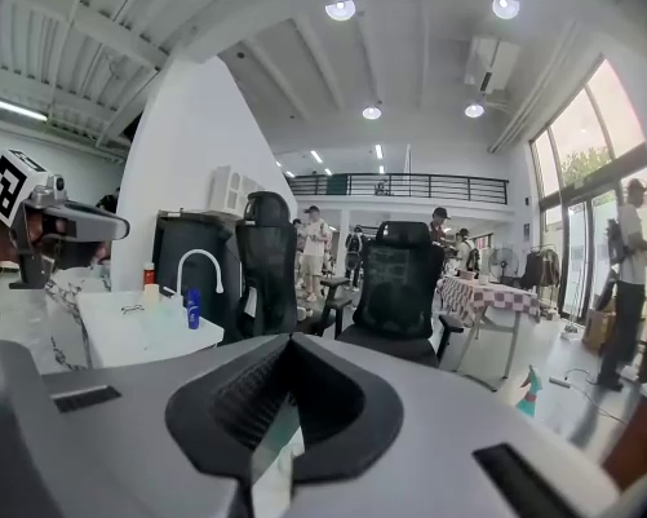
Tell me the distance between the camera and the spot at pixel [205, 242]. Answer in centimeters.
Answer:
About 108cm
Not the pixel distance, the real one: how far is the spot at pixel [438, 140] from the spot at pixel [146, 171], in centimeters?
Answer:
About 701cm
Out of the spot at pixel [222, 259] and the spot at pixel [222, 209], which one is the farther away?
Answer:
The spot at pixel [222, 209]
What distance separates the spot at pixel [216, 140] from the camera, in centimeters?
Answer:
About 214cm
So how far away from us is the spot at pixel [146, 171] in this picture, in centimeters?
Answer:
About 90cm
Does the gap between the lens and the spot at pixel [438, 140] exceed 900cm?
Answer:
No
